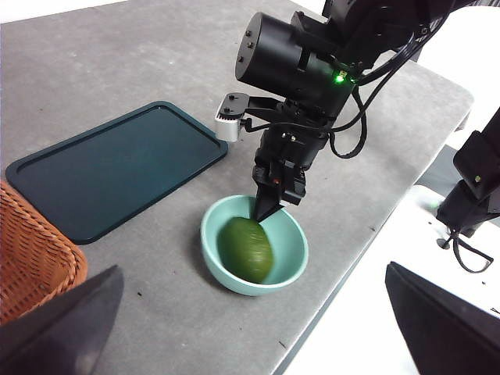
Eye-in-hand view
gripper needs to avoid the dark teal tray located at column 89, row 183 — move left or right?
Right.
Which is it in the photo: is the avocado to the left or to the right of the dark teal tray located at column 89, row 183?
Right.
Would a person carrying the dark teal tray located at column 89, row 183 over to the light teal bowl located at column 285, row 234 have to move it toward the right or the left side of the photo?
Right.
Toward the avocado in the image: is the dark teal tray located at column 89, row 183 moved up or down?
Down.
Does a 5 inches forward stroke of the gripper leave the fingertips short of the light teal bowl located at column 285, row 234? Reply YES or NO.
YES.
